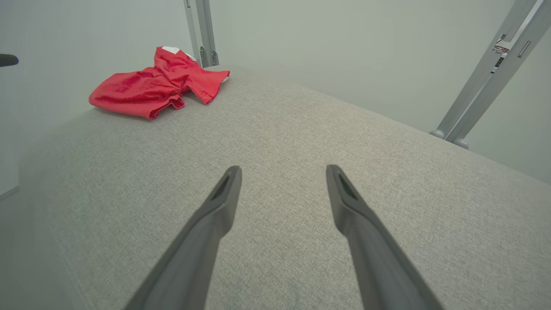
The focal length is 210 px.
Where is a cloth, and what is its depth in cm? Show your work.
Pixel: (136, 93)
Edges: (89, 100), (204, 69)
Apparent size = √((204 - 89)² + (100 - 69)²) = 119 px
Actual size ≈ 22.5 cm
Distance from the camera = focal length · actual size / apparent size = 210 · 22.5 / 119 = 39.7 cm
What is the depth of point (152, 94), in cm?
37.6
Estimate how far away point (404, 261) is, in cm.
6.1
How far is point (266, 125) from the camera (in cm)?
34.7
